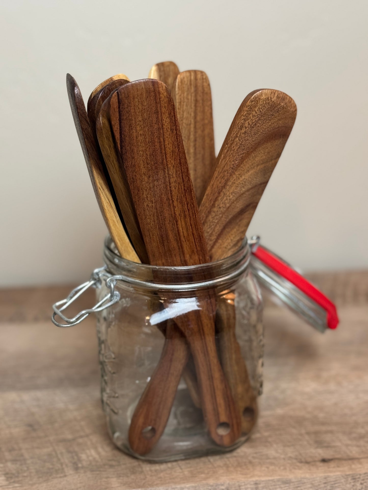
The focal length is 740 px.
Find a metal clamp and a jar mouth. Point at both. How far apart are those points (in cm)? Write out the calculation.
Metal clamp: pixel (80, 291), depth ~ 53.1 cm
Jar mouth: pixel (177, 272), depth ~ 50.6 cm
Offset in the image plane ~ 7.1 cm
Depth offset = 53.1 - 50.6 = 2.5 cm
Straight-line distance = sqrt(offset in the image plane**2 + depth offset**2) = sqrt(7.1**2 + 2.5**2) = 7.5 cm
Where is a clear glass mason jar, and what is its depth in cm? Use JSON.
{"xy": [181, 355], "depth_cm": 52.4}
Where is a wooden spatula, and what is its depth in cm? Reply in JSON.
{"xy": [171, 226], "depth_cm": 48.7}
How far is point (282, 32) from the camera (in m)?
0.673
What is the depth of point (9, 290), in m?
0.749
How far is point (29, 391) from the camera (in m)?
0.637
